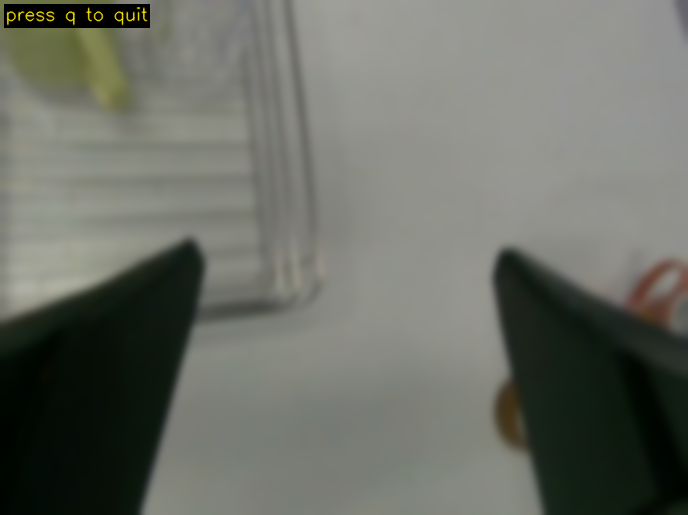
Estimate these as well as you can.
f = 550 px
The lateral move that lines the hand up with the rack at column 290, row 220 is 66 mm to the left.
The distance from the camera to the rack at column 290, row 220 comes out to 484 mm.
